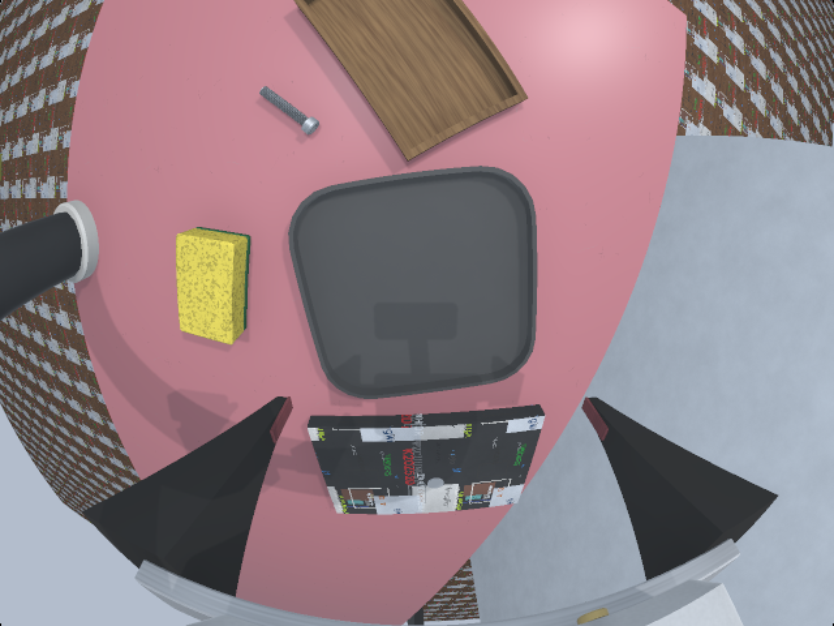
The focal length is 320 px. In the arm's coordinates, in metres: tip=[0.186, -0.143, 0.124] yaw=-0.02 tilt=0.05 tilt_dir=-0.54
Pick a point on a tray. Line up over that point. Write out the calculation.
Tray: at (418, 279)
Going straight down, the gripper lands at: (420, 273)
Offset right in the picture ≈ 0.000 m
Offset up in the picture ≈ -0.004 m
Picture right, in the arm's axes = (cos(yaw), sin(yaw)) = (cos(-0.02), sin(-0.02)) = (1.000, -0.020)
Picture up, in the arm's axes = (-sin(yaw), cos(yaw)) = (0.020, 1.000)
Move = offset right * picture right + offset up * picture up = 0.000 * (1.000, -0.020) + (-0.004) * (0.020, 1.000) = (0.000, -0.004) m
New position = tip + move = (0.186, -0.143) + (0.000, -0.004) = (0.186, -0.147) m
Length of the move = sqrt(0.000^2 + (-0.004)^2) = 0.004 m
Already lined up (within 0.02 m)? 0.004 < 0.02, so yes
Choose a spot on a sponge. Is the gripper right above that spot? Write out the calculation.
Sponge: at (213, 283)
Going straight down, the gripper lands at: (420, 273)
Offset right in the picture ≈ -0.157 m
Offset up in the picture ≈ 0.006 m (as if seen from straight overhead; perspective puts the point's pixel below the landing spot)
Picture right, in the arm's axes = (cos(yaw), sin(yaw)) = (cos(-0.02), sin(-0.02)) = (1.000, -0.020)
Picture up, in the arm's axes = (-sin(yaw), cos(yaw)) = (0.020, 1.000)
Move = offset right * picture right + offset up * picture up = -0.157 * (1.000, -0.020) + 0.006 * (0.020, 1.000) = (-0.157, 0.009) m
New position = tip + move = (0.186, -0.143) + (-0.157, 0.009) = (0.029, -0.134) m
Length of the move = sqrt((-0.157)^2 + 0.009^2) = 0.157 m
Lined up (within 0.02 m)? 0.157 >= 0.02, so no
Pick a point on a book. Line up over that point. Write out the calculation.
Book: at (424, 451)
Going straight down, the gripper lands at: (420, 273)
Offset right in the picture ≈ 0.008 m
Offset up in the picture ≈ -0.179 m
Picture right, in the arm's axes = (cos(yaw), sin(yaw)) = (cos(-0.02), sin(-0.02)) = (1.000, -0.020)
Picture up, in the arm's axes = (-sin(yaw), cos(yaw)) = (0.020, 1.000)
Move = offset right * picture right + offset up * picture up = 0.008 * (1.000, -0.020) + (-0.179) * (0.020, 1.000) = (0.004, -0.179) m
New position = tip + move = (0.186, -0.143) + (0.004, -0.179) = (0.190, -0.322) m
Length of the move = sqrt(0.004^2 + (-0.179)^2) = 0.179 m
Already lined up (within 0.02 m)? 0.179 >= 0.02, so no
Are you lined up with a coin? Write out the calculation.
Coin: at (435, 483)
Going straight down, the gripper lands at: (420, 273)
Offset right in the picture ≈ 0.022 m
Offset up in the picture ≈ -0.232 m
Picture right, in the arm's axes = (cos(yaw), sin(yaw)) = (cos(-0.02), sin(-0.02)) = (1.000, -0.020)
Picture up, in the arm's axes = (-sin(yaw), cos(yaw)) = (0.020, 1.000)
Move = offset right * picture right + offset up * picture up = 0.022 * (1.000, -0.020) + (-0.232) * (0.020, 1.000) = (0.017, -0.232) m
New position = tip + move = (0.186, -0.143) + (0.017, -0.232) = (0.203, -0.375) m
Length of the move = sqrt(0.017^2 + (-0.232)^2) = 0.233 m
Lined up (within 0.02 m)? 0.233 >= 0.02, so no
